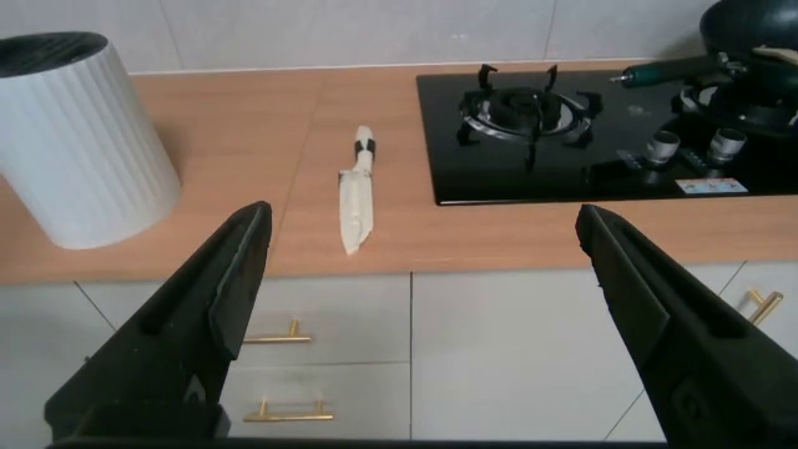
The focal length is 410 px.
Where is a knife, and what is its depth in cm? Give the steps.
Pixel: (358, 205)
Opposite edges: (339, 190), (371, 191)
Span in pixels = √((371 − 339)² + (191 − 190)²) = 32 px
Real span ≈ 4.2 cm
Distance = focal length × real span ÷ span in pixels = 410 × 4.2 ÷ 32 = 53.8 cm
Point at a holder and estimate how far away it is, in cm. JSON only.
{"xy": [81, 142], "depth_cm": 39.6}
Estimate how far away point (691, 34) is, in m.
0.844
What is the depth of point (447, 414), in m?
0.824
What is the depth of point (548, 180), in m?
0.538
